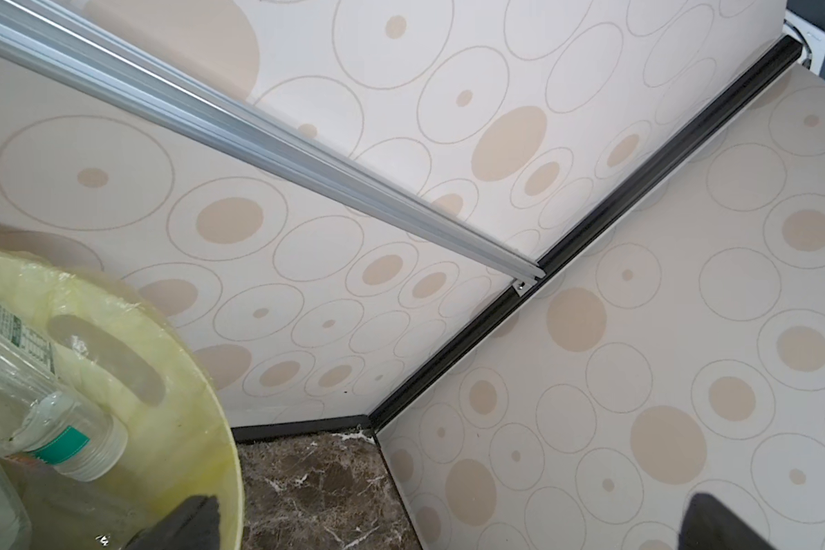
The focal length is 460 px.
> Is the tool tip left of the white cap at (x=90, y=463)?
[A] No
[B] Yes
[A]
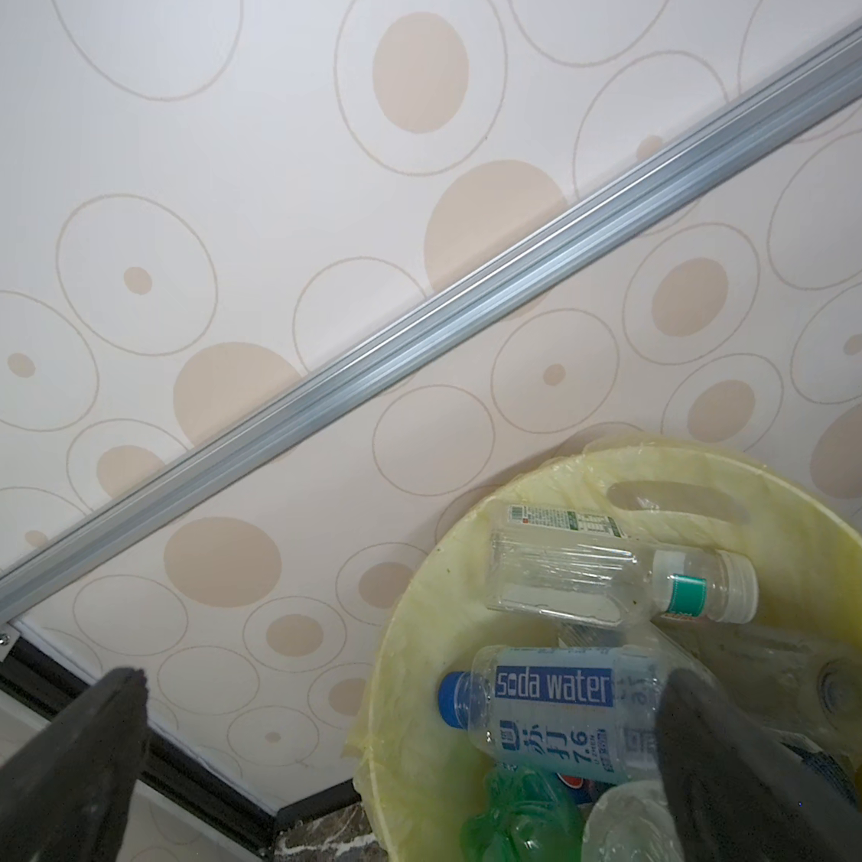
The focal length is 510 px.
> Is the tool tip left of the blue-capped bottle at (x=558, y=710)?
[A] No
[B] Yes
[B]
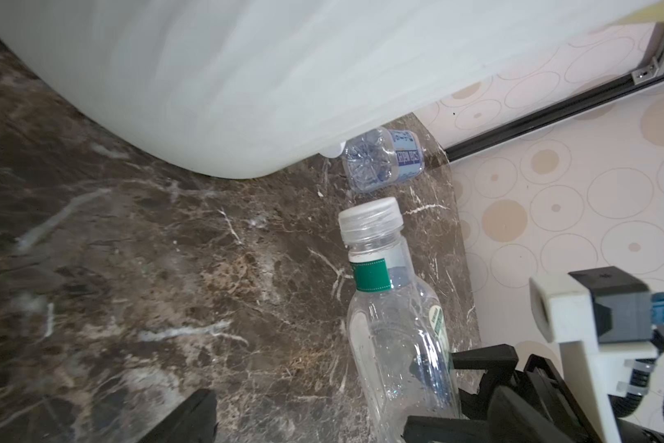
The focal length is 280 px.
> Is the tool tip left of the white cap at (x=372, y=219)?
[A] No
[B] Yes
[B]
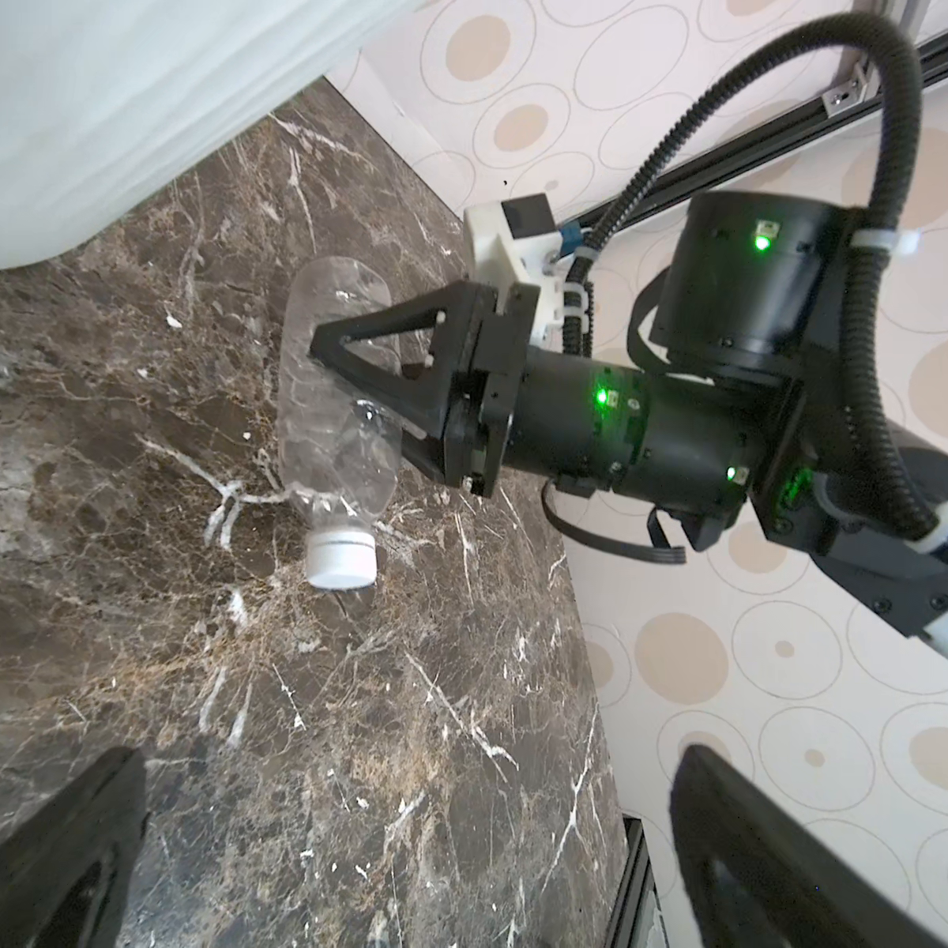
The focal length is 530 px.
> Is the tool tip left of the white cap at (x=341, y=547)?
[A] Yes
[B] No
[B]
